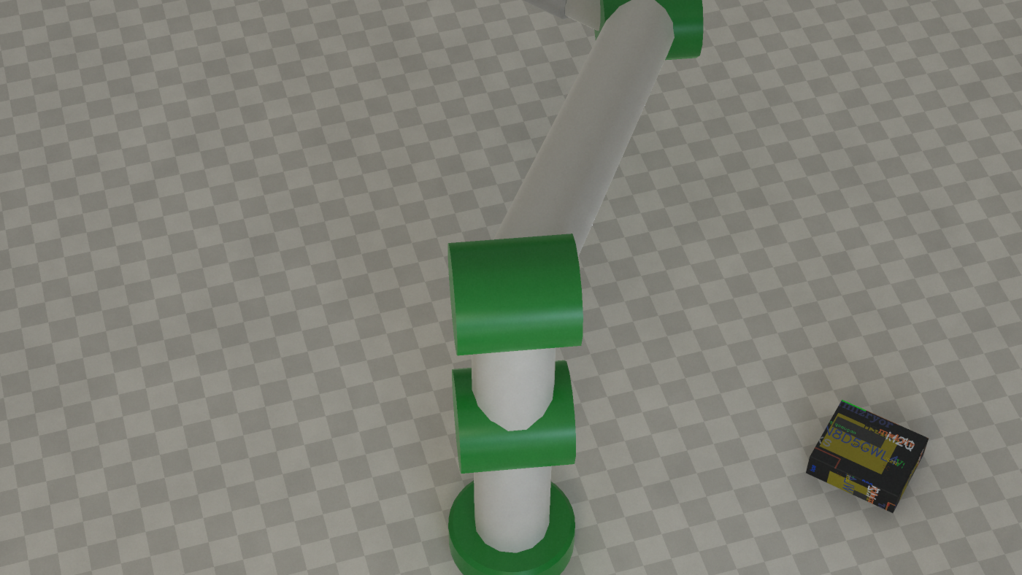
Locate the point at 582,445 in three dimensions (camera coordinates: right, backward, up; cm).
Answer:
(6.5, -170.0, -14.4)

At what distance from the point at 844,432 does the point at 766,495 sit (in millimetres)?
92

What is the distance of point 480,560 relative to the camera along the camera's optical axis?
1584 mm

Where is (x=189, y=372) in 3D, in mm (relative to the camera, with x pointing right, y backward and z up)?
(-302, -1748, -80)

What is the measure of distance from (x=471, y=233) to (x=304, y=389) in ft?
0.803

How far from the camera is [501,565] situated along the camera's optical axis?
1.581m

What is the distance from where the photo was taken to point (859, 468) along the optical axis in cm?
165.3

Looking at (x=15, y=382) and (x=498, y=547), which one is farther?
(x=15, y=382)

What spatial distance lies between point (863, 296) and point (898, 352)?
0.073 meters

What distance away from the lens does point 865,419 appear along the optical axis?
5.529 ft

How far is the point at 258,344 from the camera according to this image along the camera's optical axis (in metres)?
1.769

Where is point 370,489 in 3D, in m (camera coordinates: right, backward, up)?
(-0.126, -1.669, -0.181)

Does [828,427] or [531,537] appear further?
[828,427]

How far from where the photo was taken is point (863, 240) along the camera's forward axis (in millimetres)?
1854

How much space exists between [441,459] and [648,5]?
45.2 cm

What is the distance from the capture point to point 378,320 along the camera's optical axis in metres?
1.788

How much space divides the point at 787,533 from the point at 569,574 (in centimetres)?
19.8

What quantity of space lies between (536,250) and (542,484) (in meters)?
0.268

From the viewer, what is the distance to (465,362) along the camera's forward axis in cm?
175.7

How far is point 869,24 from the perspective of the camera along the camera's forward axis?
6.714 feet
